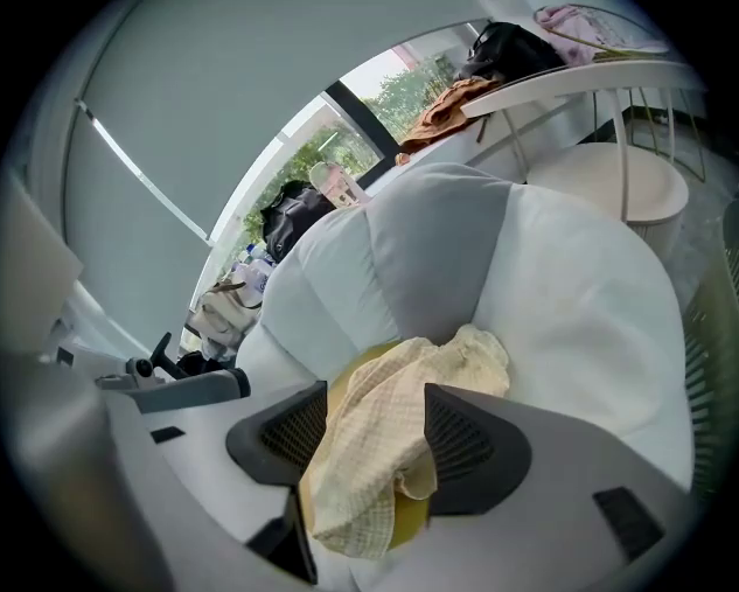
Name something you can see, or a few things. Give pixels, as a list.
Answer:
- cloth (374,454)

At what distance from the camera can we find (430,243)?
8.88 inches

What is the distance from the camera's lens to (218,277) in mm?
1113

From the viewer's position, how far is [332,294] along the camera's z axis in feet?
1.34

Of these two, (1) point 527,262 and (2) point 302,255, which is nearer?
(1) point 527,262

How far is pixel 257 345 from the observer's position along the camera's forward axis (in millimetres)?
485

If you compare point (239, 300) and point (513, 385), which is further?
point (239, 300)

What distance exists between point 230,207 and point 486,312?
1025 millimetres

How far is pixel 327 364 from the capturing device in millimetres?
437

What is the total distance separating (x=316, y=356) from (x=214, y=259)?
3.957 ft

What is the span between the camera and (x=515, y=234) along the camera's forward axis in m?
0.16

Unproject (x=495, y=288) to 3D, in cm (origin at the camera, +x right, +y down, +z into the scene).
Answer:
(15.0, -0.9, 18.3)

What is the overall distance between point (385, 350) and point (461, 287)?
0.704ft

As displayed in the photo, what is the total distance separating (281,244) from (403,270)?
556 millimetres

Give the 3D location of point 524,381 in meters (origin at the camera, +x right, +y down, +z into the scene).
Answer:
(0.150, 0.082, 0.126)

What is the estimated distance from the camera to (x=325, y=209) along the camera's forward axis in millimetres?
608

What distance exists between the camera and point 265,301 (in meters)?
0.51

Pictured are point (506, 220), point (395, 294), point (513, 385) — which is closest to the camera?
point (513, 385)
